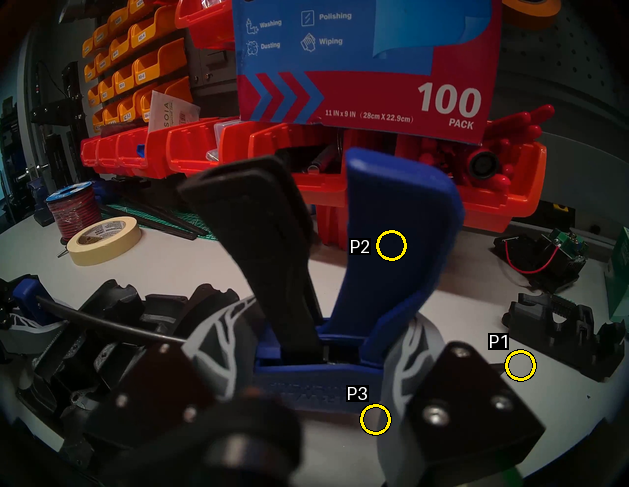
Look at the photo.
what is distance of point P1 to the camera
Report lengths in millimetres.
154 mm
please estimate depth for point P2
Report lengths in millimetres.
69 mm
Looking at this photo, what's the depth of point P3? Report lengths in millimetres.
139 mm
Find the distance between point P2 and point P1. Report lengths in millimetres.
193 mm
